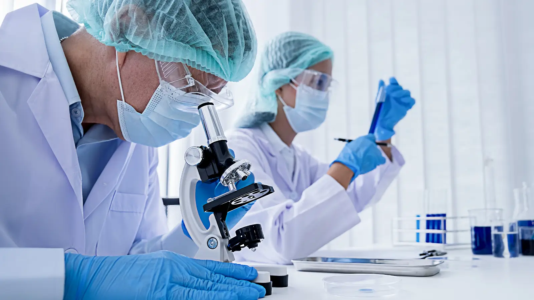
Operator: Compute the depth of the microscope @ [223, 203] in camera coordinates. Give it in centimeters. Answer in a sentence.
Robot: The depth of the microscope @ [223, 203] is 71.2 cm.
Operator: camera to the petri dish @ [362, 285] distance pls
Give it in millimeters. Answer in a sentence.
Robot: The depth of the petri dish @ [362, 285] is 722 mm.
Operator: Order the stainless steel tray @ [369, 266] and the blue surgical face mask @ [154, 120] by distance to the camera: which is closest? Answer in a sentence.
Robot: The nearer to the camera, of the stainless steel tray @ [369, 266] and the blue surgical face mask @ [154, 120], is the stainless steel tray.
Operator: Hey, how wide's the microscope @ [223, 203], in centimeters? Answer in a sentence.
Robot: The true width of the microscope @ [223, 203] is 11.7 cm.
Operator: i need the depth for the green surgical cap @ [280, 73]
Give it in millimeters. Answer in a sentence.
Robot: The green surgical cap @ [280, 73] lies at roughly 1438 mm from the camera.
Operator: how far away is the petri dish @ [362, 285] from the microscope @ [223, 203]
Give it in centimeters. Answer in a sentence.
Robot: A string stretched from the microscope @ [223, 203] to the petri dish @ [362, 285] would measure 19.9 cm.
